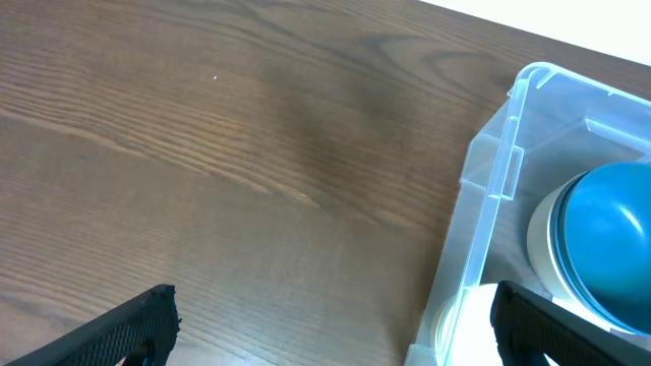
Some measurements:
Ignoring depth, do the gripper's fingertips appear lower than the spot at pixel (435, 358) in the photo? No
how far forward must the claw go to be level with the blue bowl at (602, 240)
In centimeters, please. 23.9 centimeters
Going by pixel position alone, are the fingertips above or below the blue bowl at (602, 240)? Below
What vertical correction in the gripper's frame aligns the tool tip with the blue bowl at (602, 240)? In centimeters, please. Down 15.2 centimeters
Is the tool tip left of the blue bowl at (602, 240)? Yes
